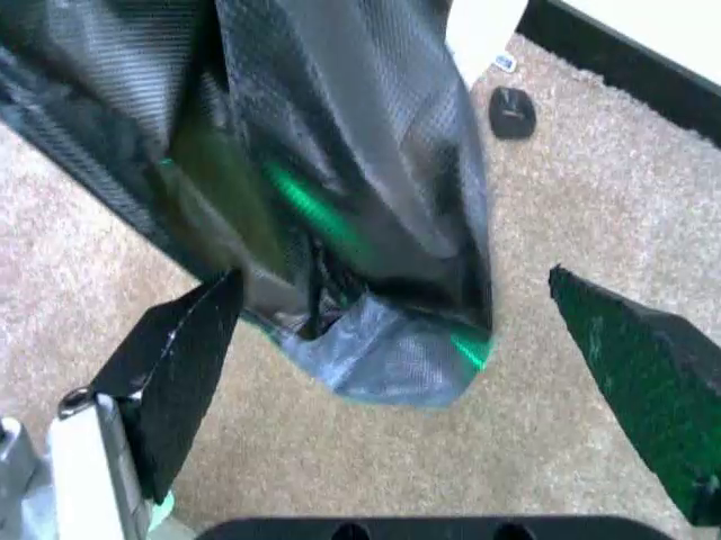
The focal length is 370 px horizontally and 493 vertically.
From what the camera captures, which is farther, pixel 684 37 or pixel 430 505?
pixel 684 37

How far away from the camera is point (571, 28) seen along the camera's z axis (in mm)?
497

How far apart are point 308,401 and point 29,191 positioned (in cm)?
40.6

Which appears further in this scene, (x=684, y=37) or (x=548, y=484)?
(x=684, y=37)

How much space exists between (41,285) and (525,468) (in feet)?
1.823

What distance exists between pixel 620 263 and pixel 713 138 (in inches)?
8.04

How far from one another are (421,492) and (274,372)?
17.6cm

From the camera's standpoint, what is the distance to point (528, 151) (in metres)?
0.479

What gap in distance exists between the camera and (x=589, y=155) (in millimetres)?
478

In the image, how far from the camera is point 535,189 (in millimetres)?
462

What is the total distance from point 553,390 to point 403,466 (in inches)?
6.83

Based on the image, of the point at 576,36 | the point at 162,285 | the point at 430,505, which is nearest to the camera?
the point at 430,505

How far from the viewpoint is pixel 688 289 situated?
16.70 inches

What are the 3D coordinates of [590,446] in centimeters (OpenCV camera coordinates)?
(24.3, 13.4, 37.3)

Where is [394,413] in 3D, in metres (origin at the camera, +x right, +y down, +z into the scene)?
(0.041, 0.110, 0.380)

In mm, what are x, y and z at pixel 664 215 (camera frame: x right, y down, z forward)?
(387, -54, 453)

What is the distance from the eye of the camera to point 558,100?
19.84 inches

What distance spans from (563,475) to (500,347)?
0.111 m

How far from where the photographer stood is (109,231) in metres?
0.440

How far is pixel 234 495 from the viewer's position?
35.7 centimetres

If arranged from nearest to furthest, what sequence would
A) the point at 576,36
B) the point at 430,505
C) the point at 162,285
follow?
the point at 430,505, the point at 162,285, the point at 576,36

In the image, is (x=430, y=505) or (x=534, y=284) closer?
(x=430, y=505)

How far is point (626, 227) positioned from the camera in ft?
1.467
